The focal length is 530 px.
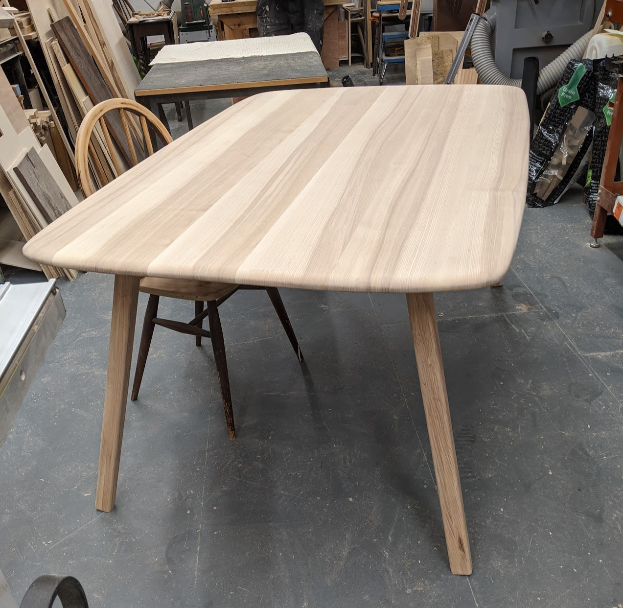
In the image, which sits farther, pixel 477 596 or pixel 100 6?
pixel 100 6

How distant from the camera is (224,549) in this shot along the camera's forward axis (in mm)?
1262

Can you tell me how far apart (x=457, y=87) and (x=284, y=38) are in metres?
1.89

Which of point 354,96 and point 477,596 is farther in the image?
point 354,96

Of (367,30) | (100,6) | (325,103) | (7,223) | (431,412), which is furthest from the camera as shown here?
(367,30)

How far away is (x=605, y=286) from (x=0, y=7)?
318cm

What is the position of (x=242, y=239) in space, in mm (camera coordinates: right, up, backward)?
(-120, 112, -920)

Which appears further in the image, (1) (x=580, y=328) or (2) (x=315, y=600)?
(1) (x=580, y=328)

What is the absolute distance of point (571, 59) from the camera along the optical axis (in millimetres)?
2600

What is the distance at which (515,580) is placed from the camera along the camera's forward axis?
1.14 metres

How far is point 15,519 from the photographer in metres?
1.36

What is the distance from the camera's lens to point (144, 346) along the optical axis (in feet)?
5.32

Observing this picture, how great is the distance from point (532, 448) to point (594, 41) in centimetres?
217

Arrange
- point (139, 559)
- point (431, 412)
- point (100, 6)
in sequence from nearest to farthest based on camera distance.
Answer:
point (431, 412) → point (139, 559) → point (100, 6)

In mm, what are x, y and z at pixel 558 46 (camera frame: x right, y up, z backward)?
(1497, 1558, -3195)

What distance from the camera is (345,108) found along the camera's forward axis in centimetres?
164

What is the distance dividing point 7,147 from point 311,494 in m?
1.89

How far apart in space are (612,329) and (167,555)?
1579 mm

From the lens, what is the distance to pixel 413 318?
99 cm

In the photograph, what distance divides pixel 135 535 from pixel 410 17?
534cm

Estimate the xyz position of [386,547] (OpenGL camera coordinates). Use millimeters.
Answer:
(175, -566, -1229)

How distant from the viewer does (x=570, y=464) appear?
4.51 feet

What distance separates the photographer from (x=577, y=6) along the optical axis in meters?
3.08
